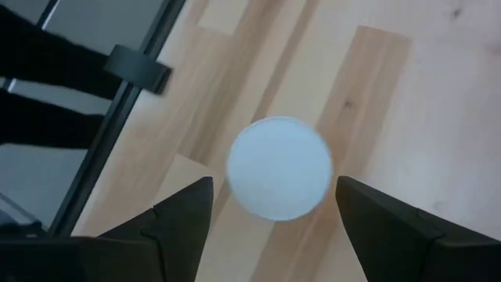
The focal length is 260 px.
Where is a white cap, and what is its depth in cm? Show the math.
Position in the image: (279, 168)
Endpoints: (231, 144), (325, 191)
Span in the image = √((325 - 231)² + (191 - 144)²) = 105 px
Physical span ≈ 4.7 cm
Depth = focal length × physical span / span in the image = 260 × 4.7 / 105 = 11.6 cm
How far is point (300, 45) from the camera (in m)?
0.191
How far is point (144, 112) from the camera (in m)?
0.211
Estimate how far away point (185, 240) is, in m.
0.074
